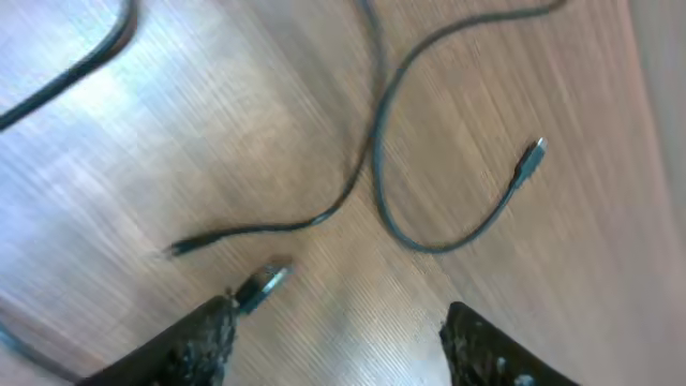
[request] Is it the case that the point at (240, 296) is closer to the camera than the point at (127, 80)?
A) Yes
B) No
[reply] B
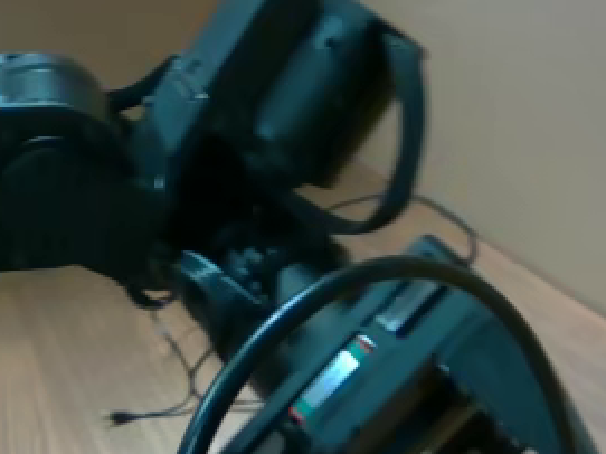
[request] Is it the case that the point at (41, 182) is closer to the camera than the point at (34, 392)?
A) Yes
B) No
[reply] A
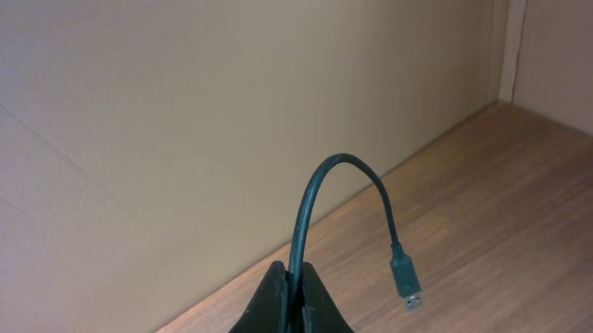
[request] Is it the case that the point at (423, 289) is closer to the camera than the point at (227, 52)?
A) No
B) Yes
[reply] A
